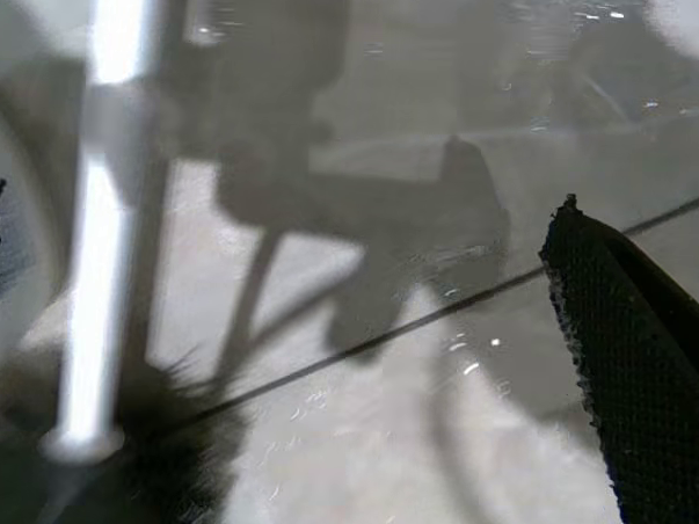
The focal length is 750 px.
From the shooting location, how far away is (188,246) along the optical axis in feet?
0.646

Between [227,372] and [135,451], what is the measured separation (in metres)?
0.045

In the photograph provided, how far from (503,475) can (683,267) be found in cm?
7.4

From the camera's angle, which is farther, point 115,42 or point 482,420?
point 482,420

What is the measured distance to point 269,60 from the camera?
177 millimetres

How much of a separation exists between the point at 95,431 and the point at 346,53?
13.6 centimetres

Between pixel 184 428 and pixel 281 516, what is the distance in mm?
42

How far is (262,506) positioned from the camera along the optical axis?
0.760 ft

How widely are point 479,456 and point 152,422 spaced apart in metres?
0.095

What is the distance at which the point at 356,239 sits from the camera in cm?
19.5

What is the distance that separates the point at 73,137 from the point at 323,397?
99mm

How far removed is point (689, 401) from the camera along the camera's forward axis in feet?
0.310

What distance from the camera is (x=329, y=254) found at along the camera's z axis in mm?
197

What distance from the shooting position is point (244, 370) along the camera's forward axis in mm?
212

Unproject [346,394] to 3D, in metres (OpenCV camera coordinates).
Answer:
(-0.002, 0.037, 0.214)

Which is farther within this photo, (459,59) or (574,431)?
(574,431)

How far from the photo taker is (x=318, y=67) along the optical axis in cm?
17.8

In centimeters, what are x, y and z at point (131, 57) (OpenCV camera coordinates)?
(-5.3, -5.0, 17.7)

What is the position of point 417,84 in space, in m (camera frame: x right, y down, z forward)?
(0.015, -0.041, 0.179)

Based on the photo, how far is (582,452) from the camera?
21.8 centimetres

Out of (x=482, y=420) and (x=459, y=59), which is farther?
(x=482, y=420)
